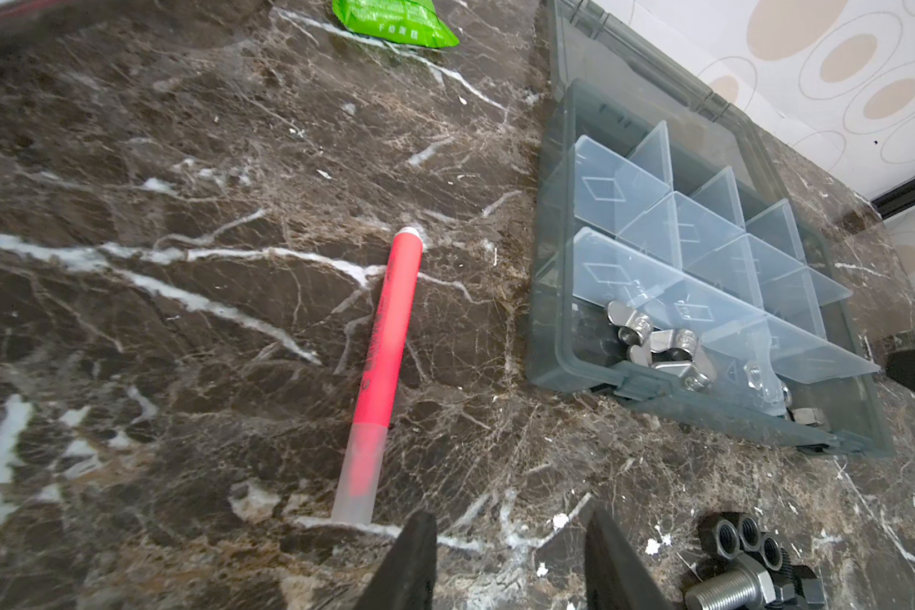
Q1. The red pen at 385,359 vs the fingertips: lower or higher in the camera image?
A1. higher

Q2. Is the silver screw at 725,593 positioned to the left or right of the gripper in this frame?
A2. right

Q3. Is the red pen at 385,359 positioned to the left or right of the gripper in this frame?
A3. left

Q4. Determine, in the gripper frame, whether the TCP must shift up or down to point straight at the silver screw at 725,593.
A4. down

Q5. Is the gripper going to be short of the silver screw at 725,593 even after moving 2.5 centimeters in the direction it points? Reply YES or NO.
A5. YES

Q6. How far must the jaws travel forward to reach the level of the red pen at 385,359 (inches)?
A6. 3

